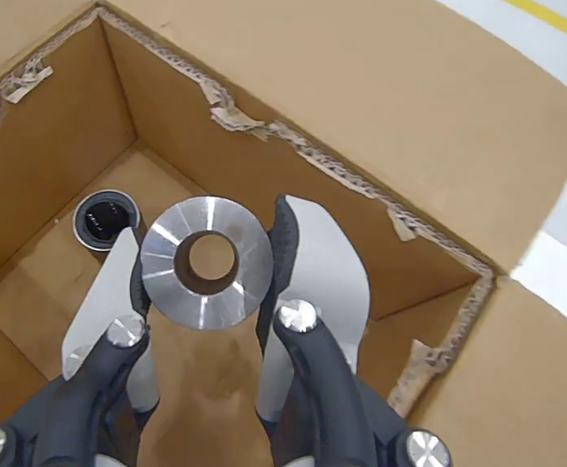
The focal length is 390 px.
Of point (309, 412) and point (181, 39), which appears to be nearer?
point (309, 412)

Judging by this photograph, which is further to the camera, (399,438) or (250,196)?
(250,196)

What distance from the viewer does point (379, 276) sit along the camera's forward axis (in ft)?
0.92

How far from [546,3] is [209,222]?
1.92m

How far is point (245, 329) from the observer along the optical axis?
0.33 metres

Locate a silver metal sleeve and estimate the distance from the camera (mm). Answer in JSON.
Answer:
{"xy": [169, 295], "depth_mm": 101}

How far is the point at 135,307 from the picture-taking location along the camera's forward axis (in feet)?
0.31

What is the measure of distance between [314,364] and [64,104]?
280 millimetres

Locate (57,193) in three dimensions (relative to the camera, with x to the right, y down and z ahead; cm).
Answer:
(-20.2, -3.6, 32.0)

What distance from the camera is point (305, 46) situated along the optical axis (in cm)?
23.5

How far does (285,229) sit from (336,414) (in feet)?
0.16

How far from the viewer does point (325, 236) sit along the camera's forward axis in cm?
9.7

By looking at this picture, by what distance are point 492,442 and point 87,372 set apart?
18.0cm

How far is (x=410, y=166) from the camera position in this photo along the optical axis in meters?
0.22

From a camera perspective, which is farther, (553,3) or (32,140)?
(553,3)

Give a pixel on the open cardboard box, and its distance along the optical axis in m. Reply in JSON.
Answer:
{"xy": [201, 145], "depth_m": 0.302}

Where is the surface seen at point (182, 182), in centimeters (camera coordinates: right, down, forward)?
(-9.9, -5.0, 36.9)

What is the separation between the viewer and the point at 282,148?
23.5 cm

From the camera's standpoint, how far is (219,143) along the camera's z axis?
27.9 cm
